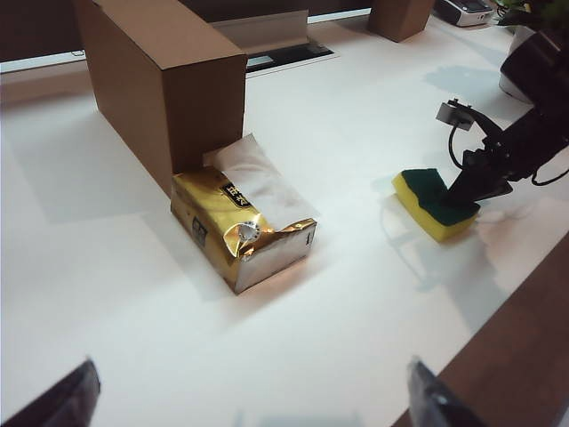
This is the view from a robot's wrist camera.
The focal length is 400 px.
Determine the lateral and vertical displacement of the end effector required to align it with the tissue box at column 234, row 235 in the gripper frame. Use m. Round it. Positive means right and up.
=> [-0.05, -0.13]
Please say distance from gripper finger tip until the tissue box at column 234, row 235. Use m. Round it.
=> 0.30
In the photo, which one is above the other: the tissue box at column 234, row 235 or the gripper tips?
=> the tissue box at column 234, row 235
